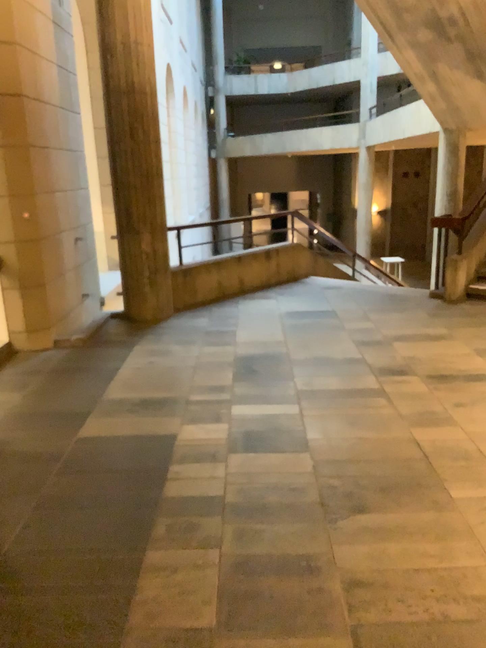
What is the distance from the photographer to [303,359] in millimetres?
4383

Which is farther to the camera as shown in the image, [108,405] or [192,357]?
[192,357]

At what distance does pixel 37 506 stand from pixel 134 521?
0.49 meters

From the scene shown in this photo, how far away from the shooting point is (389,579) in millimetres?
2037

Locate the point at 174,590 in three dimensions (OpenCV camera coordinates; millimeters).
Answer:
(-249, 1010, 2012)

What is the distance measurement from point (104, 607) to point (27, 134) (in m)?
3.93

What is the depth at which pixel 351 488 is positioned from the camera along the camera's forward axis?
262 centimetres

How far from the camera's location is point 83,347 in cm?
480

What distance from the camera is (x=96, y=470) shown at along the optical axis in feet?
9.30

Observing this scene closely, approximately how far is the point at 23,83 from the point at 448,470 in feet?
14.2

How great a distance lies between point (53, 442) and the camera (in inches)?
124

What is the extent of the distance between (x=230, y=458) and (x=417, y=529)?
3.38 feet

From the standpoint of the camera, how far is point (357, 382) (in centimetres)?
390

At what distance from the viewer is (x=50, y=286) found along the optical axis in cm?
497

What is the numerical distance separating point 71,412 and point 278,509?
1.69 meters

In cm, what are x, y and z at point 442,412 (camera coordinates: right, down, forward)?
(125, 59, 337)

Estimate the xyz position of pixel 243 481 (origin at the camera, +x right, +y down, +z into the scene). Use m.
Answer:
(0.01, 0.82, 2.71)

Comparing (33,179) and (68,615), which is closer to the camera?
(68,615)

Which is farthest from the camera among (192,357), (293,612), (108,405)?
(192,357)

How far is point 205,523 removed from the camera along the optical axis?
93.9 inches

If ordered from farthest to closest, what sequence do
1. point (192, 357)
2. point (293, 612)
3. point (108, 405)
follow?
point (192, 357) > point (108, 405) > point (293, 612)

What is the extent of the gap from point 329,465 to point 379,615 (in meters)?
0.98
